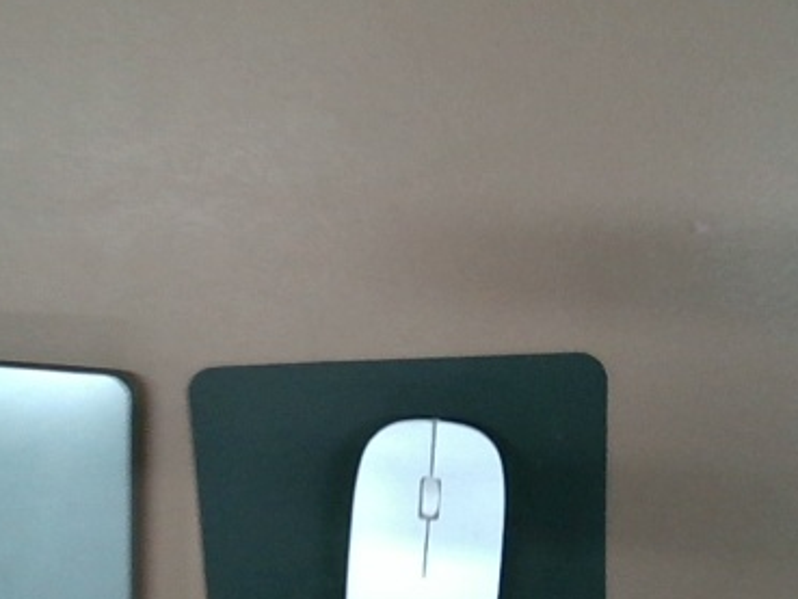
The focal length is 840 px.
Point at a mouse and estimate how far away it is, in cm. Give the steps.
Location: (427, 541)
Opposite edges: (350, 551), (501, 560)
Size in the image = √((501 − 350)² + (560 − 551)²) = 151 px
True size ≈ 5.8 cm
Distance = focal length × true size ÷ size in the image = 840 × 5.8 ÷ 151 = 32.3 cm
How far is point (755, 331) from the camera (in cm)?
31.8
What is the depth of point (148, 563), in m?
0.350
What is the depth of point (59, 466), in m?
0.331
